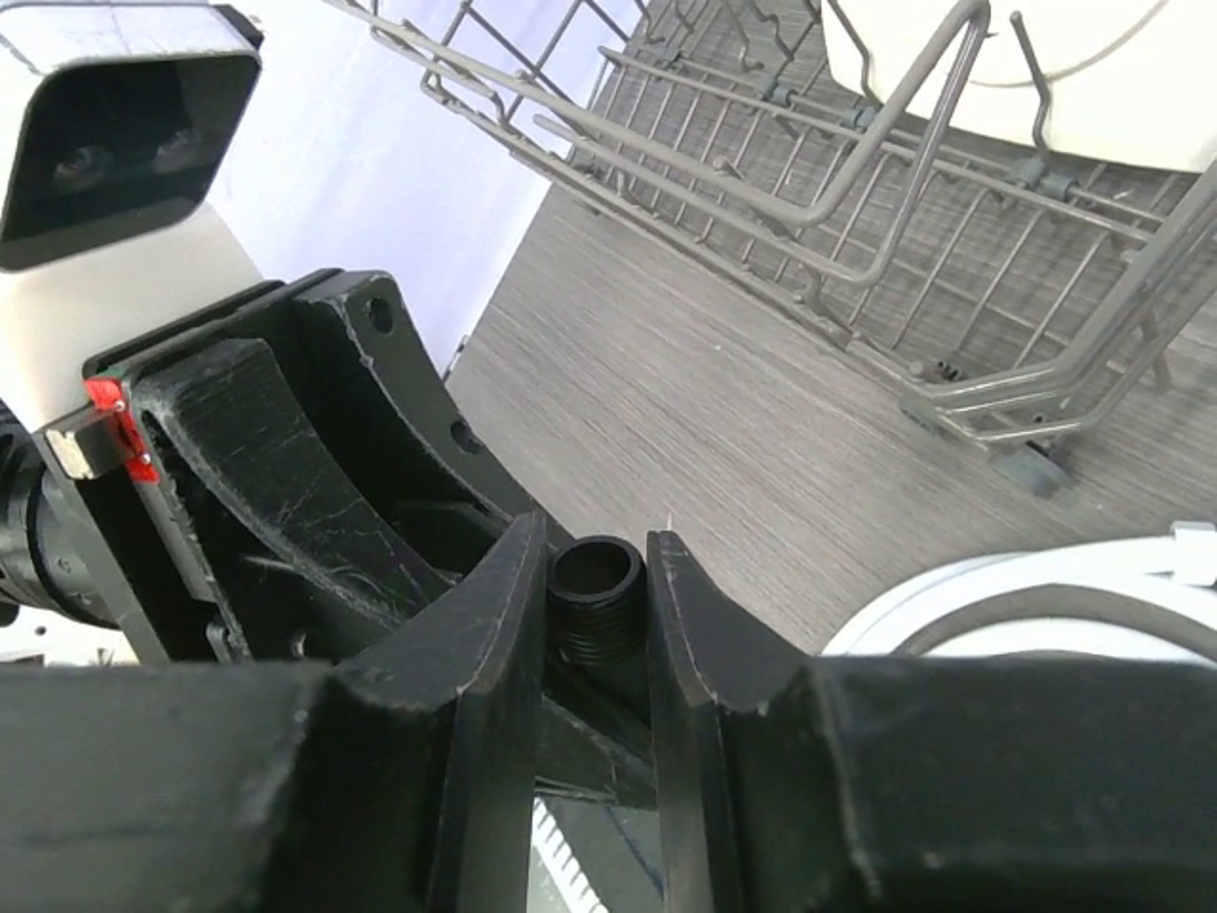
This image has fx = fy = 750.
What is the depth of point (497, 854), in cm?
8.7
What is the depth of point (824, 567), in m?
0.405
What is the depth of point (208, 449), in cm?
11.6
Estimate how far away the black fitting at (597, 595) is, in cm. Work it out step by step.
Physical size ≈ 2.4 cm
Edges: (597, 537), (597, 664)
Size in pixels = 664 − 537 = 127 px
Depth = focal length × physical size / size in pixels = 750 × 2.4 / 127 = 14.2 cm
